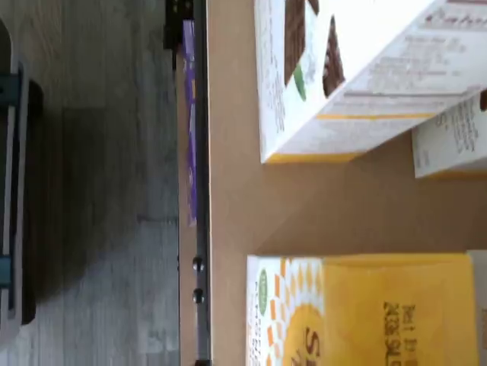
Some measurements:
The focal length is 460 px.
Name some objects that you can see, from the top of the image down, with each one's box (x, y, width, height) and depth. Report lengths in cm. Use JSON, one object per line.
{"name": "white cardboard box", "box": [255, 0, 232, 162], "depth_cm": 14.2}
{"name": "white cardboard box", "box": [412, 92, 75, 86], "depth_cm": 23.8}
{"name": "yellow cardboard box", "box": [247, 252, 240, 114], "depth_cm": 12.0}

